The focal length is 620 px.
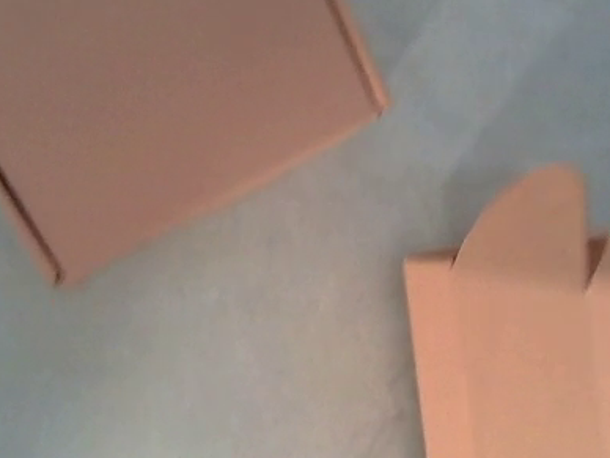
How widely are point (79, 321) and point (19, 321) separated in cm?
2.2

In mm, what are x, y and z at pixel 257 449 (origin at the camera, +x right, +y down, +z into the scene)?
(-22, 102, 279)

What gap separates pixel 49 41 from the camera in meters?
0.215

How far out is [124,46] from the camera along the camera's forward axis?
0.225 metres

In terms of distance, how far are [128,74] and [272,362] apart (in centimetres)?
13.9

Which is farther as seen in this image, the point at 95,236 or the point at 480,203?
the point at 480,203

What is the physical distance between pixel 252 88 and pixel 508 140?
0.533 ft

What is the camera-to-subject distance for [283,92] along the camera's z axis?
0.246m

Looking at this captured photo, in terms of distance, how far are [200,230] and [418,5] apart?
0.161m

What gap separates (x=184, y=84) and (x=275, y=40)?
0.134 feet

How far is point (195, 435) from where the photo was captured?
26.9 cm

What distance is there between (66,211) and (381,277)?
15.3 centimetres

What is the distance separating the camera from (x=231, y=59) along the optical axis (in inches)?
9.41

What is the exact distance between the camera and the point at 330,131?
0.253m

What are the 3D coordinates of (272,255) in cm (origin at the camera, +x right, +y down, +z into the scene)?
(-1.5, 1.3, 28.6)

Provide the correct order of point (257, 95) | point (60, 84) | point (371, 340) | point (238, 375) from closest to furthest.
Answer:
point (60, 84) < point (257, 95) < point (238, 375) < point (371, 340)

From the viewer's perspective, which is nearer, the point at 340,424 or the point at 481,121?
the point at 340,424

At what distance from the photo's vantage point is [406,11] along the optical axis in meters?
0.317

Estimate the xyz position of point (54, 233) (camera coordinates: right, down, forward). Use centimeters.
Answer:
(-8.6, 0.2, 21.3)

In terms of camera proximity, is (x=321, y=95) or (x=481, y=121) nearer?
(x=321, y=95)

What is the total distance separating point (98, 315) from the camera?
257 mm

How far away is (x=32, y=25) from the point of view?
0.701 feet

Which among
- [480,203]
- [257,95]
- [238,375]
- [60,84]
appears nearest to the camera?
[60,84]
